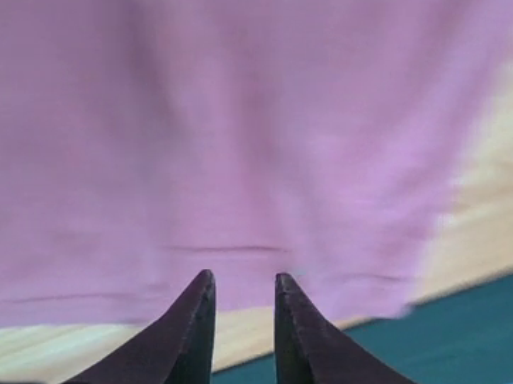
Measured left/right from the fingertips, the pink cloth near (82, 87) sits 1.9 inches left.
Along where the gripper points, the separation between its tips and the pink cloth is 2.0 inches.
